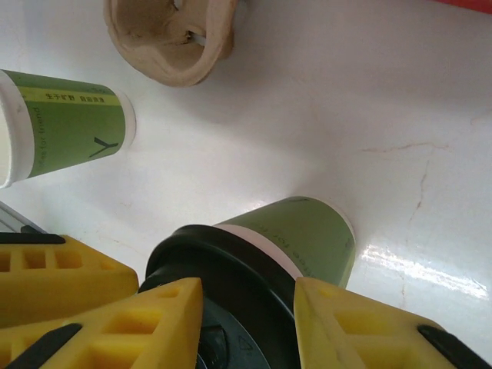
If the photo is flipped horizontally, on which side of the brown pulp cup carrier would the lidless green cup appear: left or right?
right
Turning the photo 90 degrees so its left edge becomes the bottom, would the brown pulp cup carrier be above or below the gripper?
below
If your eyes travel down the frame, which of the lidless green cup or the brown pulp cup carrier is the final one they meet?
the lidless green cup
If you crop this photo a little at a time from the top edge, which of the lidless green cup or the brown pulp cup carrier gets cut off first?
the brown pulp cup carrier
